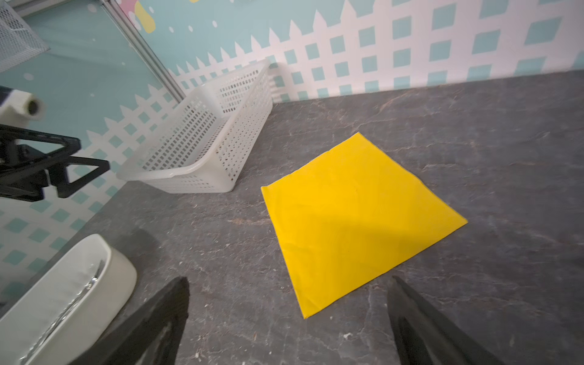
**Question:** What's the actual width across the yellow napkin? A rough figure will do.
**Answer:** To fit around the yellow napkin, the fingers should spread 201mm.

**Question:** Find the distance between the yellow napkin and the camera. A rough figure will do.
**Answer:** The z-distance from the camera to the yellow napkin is 272mm.

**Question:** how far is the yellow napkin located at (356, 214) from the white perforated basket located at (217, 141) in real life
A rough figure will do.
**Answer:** From the white perforated basket located at (217, 141) to the yellow napkin located at (356, 214) it is 238mm.

